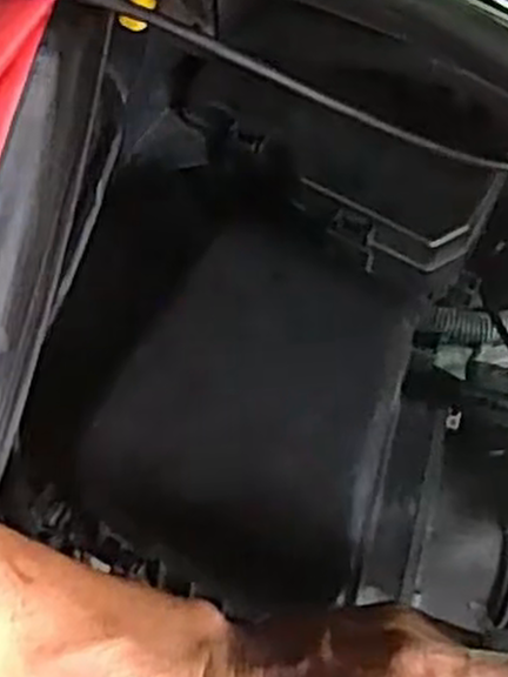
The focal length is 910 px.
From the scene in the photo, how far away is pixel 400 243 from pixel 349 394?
131 mm

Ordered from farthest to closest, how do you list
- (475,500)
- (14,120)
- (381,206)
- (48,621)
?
1. (381,206)
2. (475,500)
3. (14,120)
4. (48,621)

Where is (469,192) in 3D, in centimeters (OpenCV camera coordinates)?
(12.8, -8.7, 52.7)

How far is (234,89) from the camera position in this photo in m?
0.56

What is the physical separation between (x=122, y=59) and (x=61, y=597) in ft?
0.88

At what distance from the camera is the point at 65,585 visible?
1.192ft

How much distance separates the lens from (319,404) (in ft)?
1.46

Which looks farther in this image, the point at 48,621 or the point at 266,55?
the point at 266,55

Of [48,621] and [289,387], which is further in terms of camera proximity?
[289,387]

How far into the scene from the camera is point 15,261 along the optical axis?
1.417 feet

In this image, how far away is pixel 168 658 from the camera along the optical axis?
367mm

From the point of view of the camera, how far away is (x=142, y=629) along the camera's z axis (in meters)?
0.37

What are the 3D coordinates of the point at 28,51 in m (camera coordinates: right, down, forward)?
(-0.107, -0.137, 0.423)

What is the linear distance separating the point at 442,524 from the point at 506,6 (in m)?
0.25

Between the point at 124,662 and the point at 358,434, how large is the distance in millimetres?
143

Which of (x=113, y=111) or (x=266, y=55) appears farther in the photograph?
(x=113, y=111)

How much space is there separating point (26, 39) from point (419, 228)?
0.807 feet

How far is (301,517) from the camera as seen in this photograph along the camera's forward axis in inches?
17.22

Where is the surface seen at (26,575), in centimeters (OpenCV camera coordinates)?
(-8.0, 8.1, 35.6)

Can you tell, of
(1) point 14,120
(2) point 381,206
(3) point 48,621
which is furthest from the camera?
(2) point 381,206

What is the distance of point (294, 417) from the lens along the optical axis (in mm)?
445

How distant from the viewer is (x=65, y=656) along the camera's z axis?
349 millimetres

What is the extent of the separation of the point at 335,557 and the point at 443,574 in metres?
0.06
